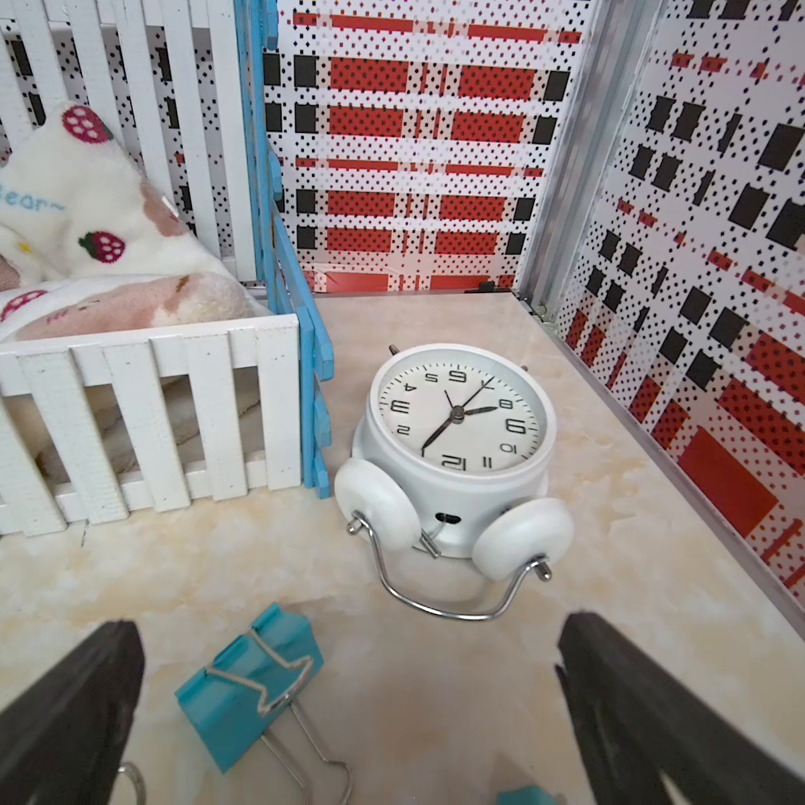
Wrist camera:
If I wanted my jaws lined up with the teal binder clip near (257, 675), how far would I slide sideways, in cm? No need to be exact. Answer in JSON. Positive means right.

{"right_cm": -3}

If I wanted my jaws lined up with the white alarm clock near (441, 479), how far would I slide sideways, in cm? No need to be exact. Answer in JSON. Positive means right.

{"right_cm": 4}

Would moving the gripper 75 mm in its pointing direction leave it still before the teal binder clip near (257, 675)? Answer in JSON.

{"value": false}

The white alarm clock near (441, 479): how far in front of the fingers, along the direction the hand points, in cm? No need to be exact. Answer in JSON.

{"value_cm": 11}

